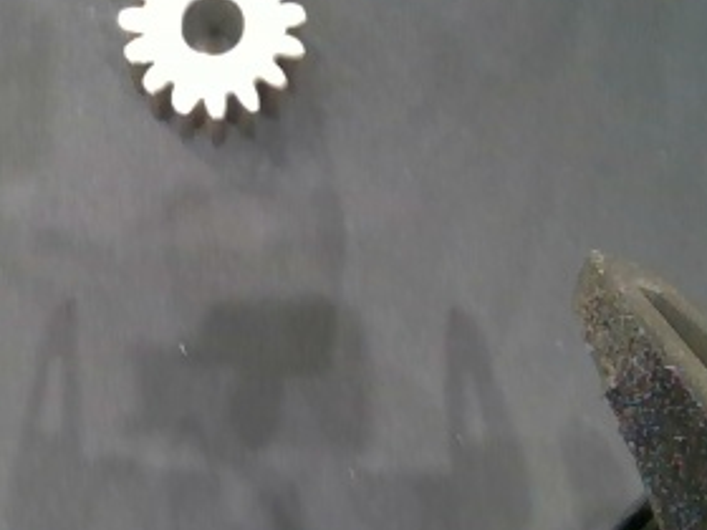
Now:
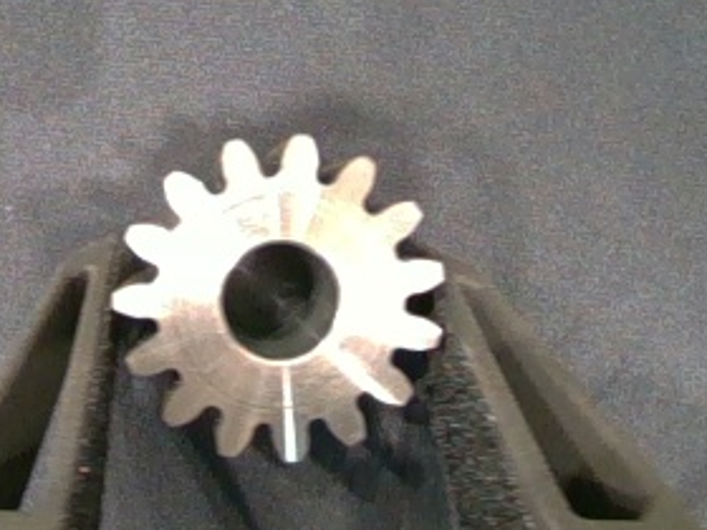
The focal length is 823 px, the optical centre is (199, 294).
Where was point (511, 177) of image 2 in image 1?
out of view
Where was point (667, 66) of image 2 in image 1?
out of view
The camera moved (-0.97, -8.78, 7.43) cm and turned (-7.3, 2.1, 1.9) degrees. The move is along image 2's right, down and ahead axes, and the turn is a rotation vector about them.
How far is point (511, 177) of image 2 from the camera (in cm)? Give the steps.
In image 1: out of view, so can't triangulate
Depth ≈ 13.0 cm
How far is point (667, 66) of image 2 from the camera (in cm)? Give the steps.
In image 1: out of view, so can't triangulate
Depth ≈ 13.0 cm
